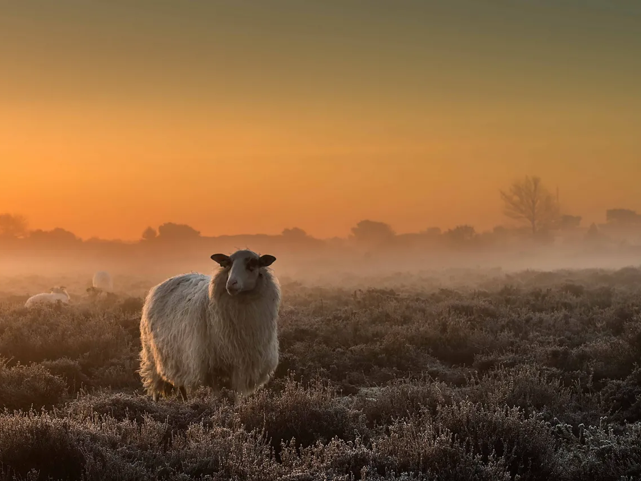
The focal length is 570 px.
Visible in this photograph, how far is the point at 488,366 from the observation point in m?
10.8

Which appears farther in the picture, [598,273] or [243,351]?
[598,273]

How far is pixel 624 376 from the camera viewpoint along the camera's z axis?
369 inches

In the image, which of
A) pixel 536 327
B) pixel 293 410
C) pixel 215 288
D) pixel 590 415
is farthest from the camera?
pixel 536 327

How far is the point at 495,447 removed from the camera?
5.04 m

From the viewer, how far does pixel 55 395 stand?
27.9ft

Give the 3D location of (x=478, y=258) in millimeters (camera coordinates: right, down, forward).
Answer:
(20889, 2448, 75844)

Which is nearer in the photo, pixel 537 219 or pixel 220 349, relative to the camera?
pixel 220 349

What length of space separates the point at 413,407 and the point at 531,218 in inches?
2844

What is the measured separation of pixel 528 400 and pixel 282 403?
3031 millimetres

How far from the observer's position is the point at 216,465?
457cm

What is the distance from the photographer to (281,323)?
13.8 meters

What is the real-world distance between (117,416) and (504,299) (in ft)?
48.6

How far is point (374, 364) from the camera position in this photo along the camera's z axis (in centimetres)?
1108

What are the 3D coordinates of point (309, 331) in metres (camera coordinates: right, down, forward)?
(-0.26, 2.09, 13.07)

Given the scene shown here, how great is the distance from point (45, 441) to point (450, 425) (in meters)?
3.51

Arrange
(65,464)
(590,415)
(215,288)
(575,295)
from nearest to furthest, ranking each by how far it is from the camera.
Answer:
(65,464) < (590,415) < (215,288) < (575,295)

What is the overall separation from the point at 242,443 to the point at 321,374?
5601mm

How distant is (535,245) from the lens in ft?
242

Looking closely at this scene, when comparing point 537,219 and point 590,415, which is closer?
point 590,415

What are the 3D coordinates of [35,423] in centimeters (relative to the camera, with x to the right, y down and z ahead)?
(-241, 154, 484)

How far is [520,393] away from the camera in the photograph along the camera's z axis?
7429 millimetres

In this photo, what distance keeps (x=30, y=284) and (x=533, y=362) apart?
4367cm
